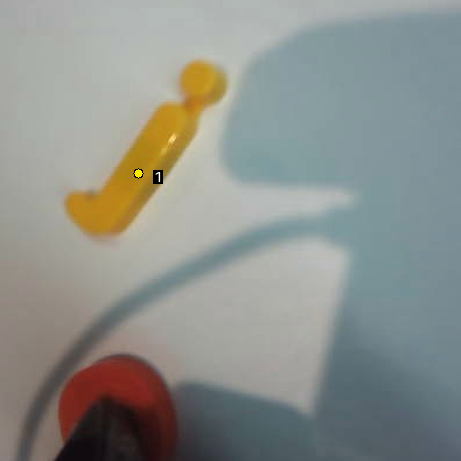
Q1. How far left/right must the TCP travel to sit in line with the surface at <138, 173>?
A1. 0.5 centimeters to the right.

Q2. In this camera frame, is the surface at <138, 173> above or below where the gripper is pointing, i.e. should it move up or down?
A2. Up.

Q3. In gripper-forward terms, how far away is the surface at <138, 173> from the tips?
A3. About 2.7 centimeters.

